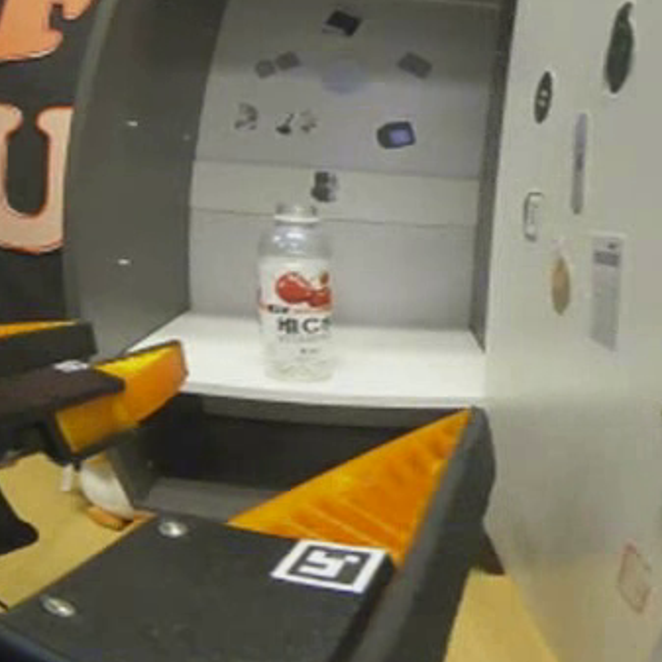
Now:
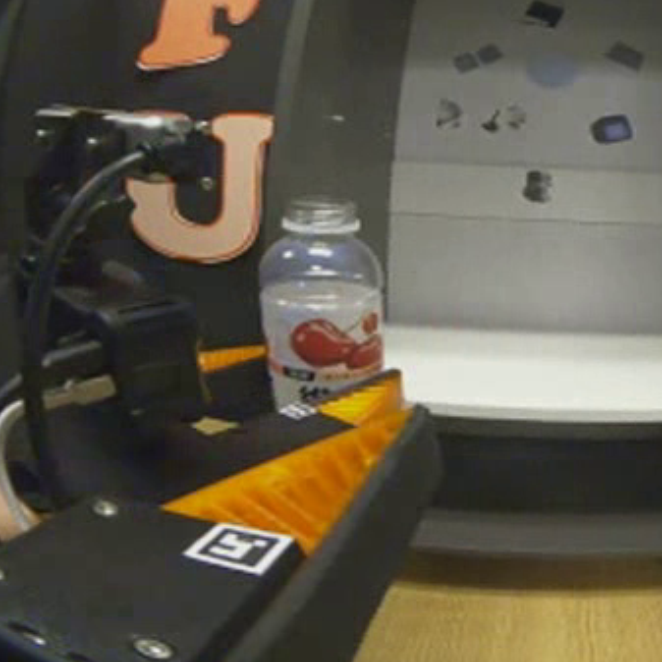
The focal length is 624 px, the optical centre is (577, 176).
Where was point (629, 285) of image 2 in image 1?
[406, 281]
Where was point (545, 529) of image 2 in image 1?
hidden
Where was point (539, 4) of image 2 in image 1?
[339, 14]
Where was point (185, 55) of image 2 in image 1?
[20, 49]
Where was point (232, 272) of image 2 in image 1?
[59, 261]
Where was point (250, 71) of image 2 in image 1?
[81, 66]
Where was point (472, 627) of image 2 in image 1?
hidden
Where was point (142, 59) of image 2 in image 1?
out of view
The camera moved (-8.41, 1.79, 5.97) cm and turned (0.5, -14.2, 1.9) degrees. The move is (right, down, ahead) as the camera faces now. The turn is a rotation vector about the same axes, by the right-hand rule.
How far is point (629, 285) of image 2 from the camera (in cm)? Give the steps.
Same point in image 1: (406, 281)
Lens distortion: too large to triangulate
Estimated depth ≈ 77.8 cm
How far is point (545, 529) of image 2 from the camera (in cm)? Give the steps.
Same point in image 1: hidden, so can't triangulate
Estimated depth ≈ 55.4 cm
